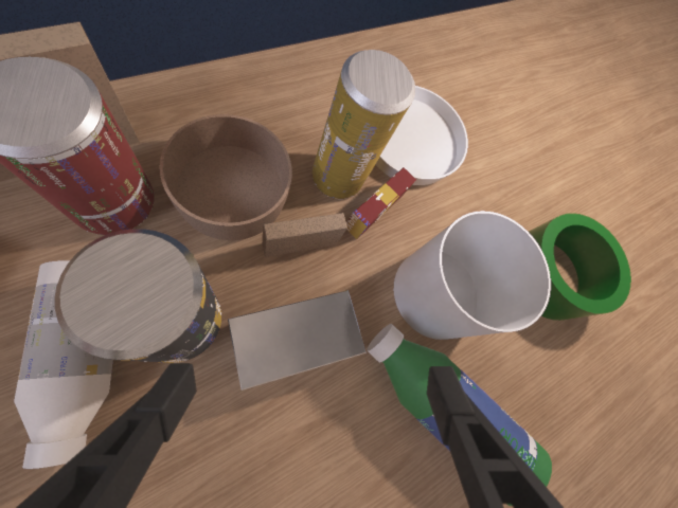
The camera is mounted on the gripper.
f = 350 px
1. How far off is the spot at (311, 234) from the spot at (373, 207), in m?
0.066
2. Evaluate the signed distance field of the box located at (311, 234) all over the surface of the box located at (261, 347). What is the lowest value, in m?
0.050
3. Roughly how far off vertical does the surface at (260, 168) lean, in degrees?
90
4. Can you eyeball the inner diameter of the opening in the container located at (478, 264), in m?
0.089
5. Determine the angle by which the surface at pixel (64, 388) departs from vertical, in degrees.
69
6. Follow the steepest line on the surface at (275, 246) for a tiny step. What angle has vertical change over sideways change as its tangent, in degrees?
90
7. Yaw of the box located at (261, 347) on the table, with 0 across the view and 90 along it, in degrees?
16
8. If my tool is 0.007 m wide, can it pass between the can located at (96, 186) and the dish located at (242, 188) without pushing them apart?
Yep.
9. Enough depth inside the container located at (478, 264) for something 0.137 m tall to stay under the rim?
Nope.
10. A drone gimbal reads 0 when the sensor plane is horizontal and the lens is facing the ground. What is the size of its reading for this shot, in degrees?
22
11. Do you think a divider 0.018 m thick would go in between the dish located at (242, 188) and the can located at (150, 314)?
Yep.
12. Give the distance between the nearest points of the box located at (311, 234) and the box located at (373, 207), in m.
0.013
